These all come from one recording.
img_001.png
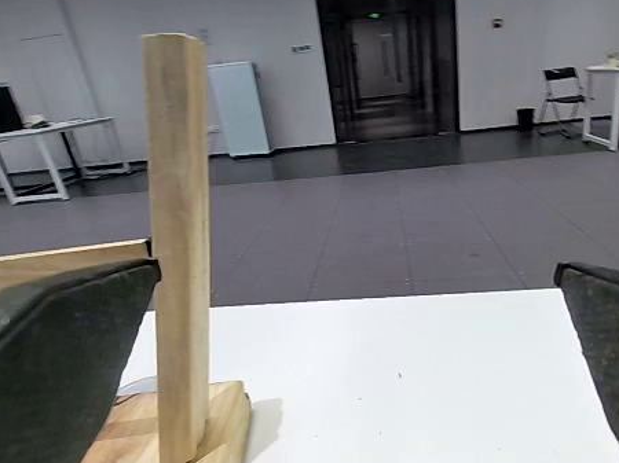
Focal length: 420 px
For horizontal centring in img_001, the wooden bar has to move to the right.
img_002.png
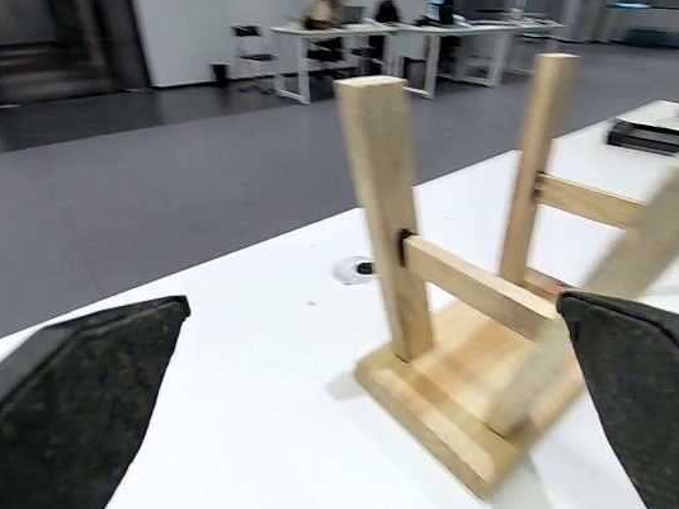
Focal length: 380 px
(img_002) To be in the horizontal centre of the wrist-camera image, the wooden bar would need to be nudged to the left.
